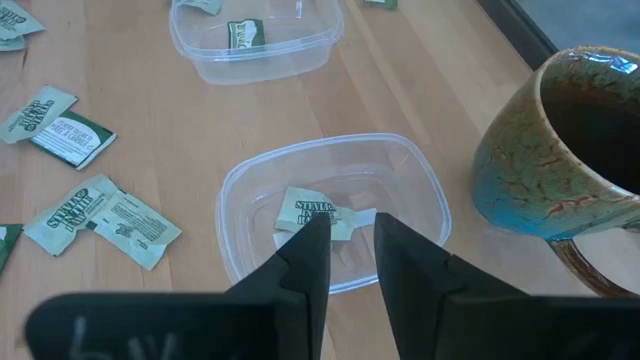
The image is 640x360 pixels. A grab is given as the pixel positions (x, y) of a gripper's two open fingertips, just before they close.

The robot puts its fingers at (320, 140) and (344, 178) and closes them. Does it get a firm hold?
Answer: Yes

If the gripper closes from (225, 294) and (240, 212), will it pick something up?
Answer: No

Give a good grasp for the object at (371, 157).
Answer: [[292, 139], [305, 194]]

